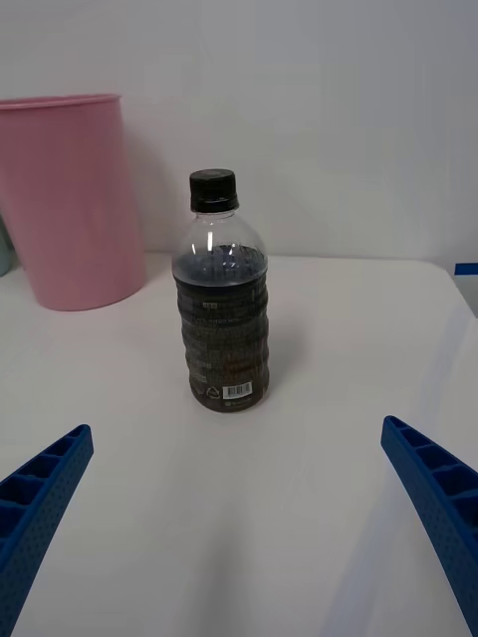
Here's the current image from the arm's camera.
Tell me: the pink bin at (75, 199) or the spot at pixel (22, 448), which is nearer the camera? The spot at pixel (22, 448).
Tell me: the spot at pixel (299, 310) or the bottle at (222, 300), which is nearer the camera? The bottle at (222, 300).
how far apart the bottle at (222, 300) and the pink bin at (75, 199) 24.8cm.
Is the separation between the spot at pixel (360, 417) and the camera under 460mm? Yes.
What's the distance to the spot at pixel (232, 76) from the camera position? 47.0cm.
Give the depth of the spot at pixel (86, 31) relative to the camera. 46.8cm.
